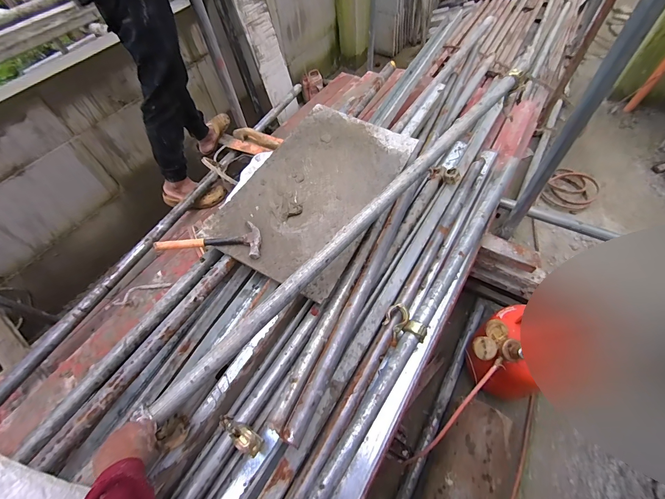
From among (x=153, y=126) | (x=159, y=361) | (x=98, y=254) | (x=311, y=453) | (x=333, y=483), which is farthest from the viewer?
(x=98, y=254)

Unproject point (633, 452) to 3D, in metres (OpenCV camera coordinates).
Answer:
(1.126, 0.758, 1.146)

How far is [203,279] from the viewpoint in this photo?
908 mm

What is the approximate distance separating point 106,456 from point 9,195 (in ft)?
4.501

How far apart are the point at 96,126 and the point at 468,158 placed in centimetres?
169.0

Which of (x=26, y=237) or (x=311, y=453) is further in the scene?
(x=26, y=237)

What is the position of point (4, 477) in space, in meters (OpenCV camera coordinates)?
(-0.537, 0.372, 0.501)

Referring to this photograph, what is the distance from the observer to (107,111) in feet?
4.748

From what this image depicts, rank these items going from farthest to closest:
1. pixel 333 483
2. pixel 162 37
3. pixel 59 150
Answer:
pixel 59 150 → pixel 162 37 → pixel 333 483

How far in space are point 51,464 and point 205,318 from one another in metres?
0.444

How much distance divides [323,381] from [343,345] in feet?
0.355

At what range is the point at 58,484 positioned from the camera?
54.4 centimetres

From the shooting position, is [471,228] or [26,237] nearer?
[471,228]

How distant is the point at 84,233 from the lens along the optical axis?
163.6cm

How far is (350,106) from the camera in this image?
131.6 cm

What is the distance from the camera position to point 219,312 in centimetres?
95.2

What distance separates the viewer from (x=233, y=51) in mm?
1600

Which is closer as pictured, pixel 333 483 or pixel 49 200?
pixel 333 483

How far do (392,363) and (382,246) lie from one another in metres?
0.368

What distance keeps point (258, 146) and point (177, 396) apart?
118.5cm

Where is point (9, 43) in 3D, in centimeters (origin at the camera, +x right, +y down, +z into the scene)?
(-134.2, -85.5, 127.1)

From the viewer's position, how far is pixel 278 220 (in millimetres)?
985

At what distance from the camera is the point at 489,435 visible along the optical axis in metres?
1.064
